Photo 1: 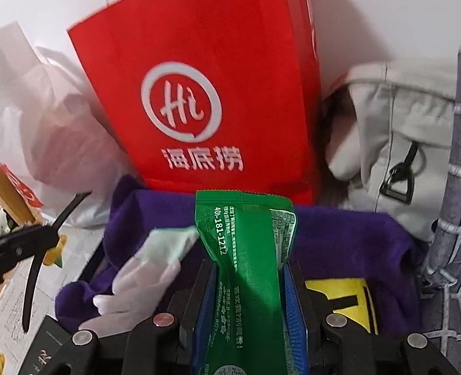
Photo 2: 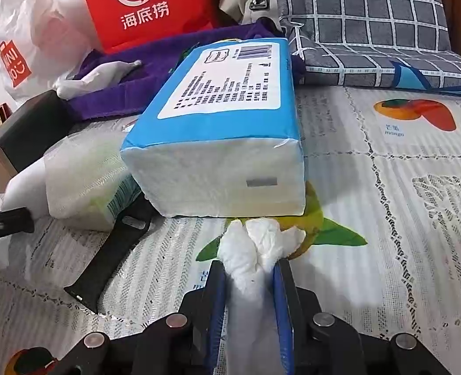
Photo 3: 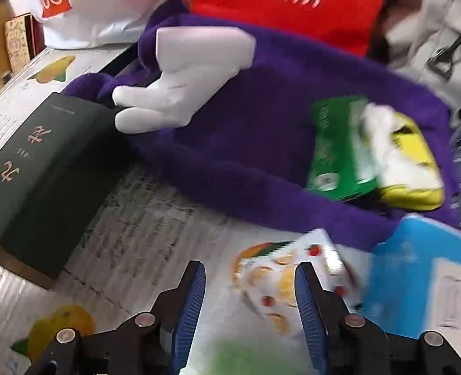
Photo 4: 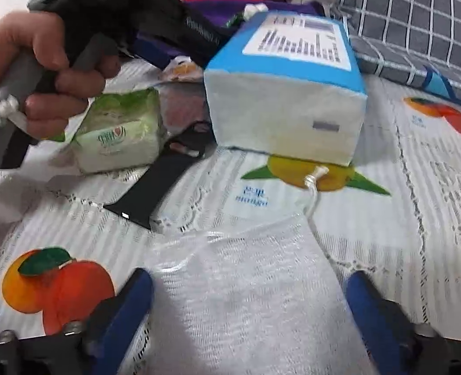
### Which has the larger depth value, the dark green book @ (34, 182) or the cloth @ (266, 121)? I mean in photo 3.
the cloth

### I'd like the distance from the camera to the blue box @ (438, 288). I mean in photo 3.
10.0cm

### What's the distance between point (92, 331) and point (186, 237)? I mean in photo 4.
7.1cm

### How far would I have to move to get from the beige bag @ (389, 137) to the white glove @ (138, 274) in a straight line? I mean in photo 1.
27.1cm

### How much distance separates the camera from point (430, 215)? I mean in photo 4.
12.9cm

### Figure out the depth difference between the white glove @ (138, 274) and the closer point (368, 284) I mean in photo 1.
4.4cm

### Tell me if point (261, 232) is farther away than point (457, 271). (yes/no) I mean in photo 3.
yes

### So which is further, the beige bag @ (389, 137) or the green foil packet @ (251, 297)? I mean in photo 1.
the beige bag

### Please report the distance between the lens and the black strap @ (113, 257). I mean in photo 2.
14.6cm

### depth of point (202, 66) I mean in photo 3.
20.3cm

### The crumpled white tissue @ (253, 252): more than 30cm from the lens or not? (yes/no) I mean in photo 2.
no

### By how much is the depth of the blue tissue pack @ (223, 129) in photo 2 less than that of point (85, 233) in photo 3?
6.1cm

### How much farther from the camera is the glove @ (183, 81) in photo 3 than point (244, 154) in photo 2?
7.8cm

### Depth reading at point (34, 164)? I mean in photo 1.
27.1cm

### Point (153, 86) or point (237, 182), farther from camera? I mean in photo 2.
point (153, 86)

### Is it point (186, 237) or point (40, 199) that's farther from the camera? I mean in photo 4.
point (40, 199)

